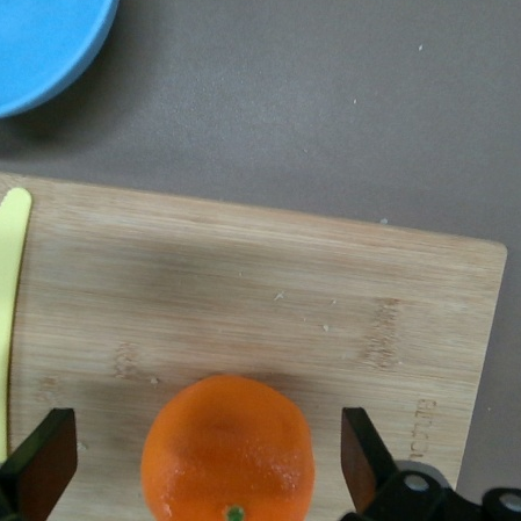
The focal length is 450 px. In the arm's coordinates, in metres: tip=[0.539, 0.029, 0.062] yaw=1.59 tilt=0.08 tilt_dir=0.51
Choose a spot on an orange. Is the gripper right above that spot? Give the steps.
Orange: at (228, 456)
Spot straight below the gripper: (211, 375)
Error right in the picture ≈ 0.007 m
Error up in the picture ≈ -0.019 m
Picture right, in the arm's axes = (cos(yaw), sin(yaw)) = (cos(1.59), sin(1.59)) = (-0.019, 1.000)
Picture up, in the arm's axes = (-sin(yaw), cos(yaw)) = (-1.000, -0.019)
Move = error right × picture right + error up × picture up = 0.007 × (-0.019, 1.000) + (-0.019) × (-1.000, -0.019) = (0.019, 0.007) m
Target = tip + move = (0.539, 0.029) + (0.019, 0.007) = (0.558, 0.036) m
Length of the move = √(0.019² + 0.007²) = 0.02025 m
Lined up (within 0.02 m)? 0.02025 ≥ 0.02, so no
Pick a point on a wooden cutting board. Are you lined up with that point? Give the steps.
Wooden cutting board: at (150, 294)
Spot straight below the gripper: (211, 375)
Error right in the picture ≈ -0.028 m
Error up in the picture ≈ 0.033 m
Picture right, in the arm's axes = (cos(yaw), sin(yaw)) = (cos(1.59), sin(1.59)) = (-0.019, 1.000)
Picture up, in the arm's axes = (-sin(yaw), cos(yaw)) = (-1.000, -0.019)
Move = error right × picture right + error up × picture up = -0.028 × (-0.019, 1.000) + 0.033 × (-1.000, -0.019) = (-0.032, -0.029) m
Target = tip + move = (0.539, 0.029) + (-0.032, -0.029) = (0.507, 0.000) m
Length of the move = √((-0.032)² + (-0.029)²) = 0.043 m
Lined up (within 0.02 m)? 0.043 ≥ 0.02, so no
